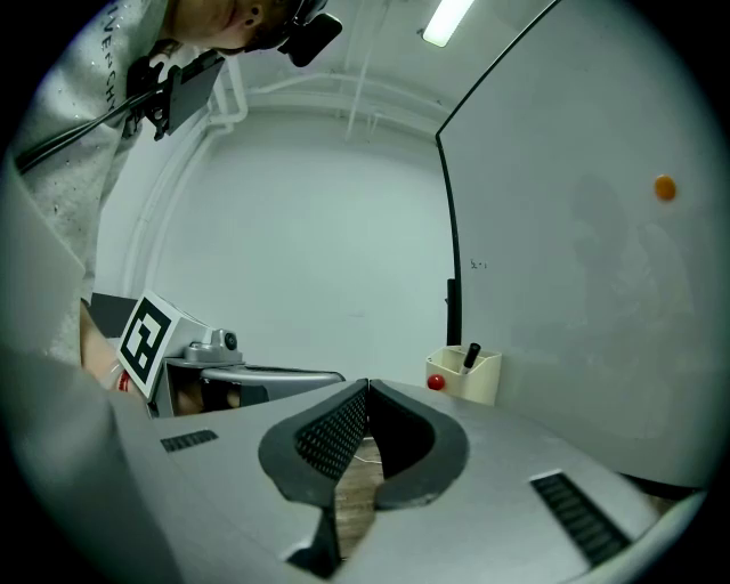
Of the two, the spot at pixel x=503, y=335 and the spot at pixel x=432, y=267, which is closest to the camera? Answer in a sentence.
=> The closer one is the spot at pixel x=503, y=335.
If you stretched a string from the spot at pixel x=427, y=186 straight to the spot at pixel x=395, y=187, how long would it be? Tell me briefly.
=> About 1.5 ft apart.
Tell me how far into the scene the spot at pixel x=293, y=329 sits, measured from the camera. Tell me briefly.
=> About 4.4 ft from the camera.
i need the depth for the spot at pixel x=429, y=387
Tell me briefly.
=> Close to 0.9 ft.
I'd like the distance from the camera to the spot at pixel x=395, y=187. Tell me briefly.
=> 5.7 ft from the camera.
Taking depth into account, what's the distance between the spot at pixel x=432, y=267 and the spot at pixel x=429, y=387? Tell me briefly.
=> 5.2 ft
